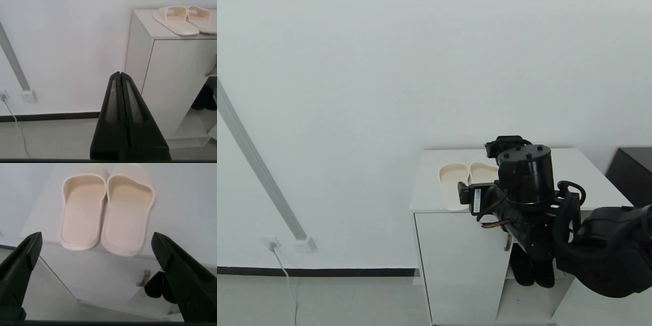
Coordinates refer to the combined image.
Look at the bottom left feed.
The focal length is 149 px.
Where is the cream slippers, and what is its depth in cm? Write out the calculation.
Pixel: (84, 213)
Edges: (63, 204), (103, 208)
Apparent span = √((103 − 63)² + (208 − 204)²) = 40 px
Actual span ≈ 8.9 cm
Depth = focal length × actual span ÷ apparent span = 149 × 8.9 ÷ 40 = 33.2 cm
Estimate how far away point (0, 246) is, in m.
1.25
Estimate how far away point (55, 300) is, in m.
1.07
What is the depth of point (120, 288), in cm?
51.2
